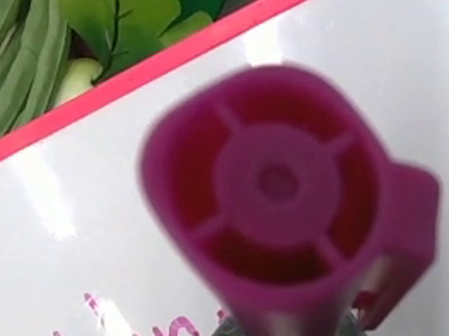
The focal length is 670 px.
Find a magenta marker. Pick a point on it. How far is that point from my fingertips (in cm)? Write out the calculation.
Where the fingertips would meet: at (293, 315), depth: about 14.9 cm
Magenta marker: at (284, 210), depth: about 6.5 cm
Ahead = object depth - fingertip depth = 6.5 - 14.9 = -8.4 cm
Right of the fingertips: about 0.1 cm
Down from the fingertips: about -2.0 cm
Distance = sqrt(ahead^2 + right^2 + down^2) = sqrt((-8.4)^2 + 0.1^2 + (-2.0)^2) = 8.6 cm
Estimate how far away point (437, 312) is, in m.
0.19
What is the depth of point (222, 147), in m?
0.07
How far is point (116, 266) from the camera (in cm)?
19.5
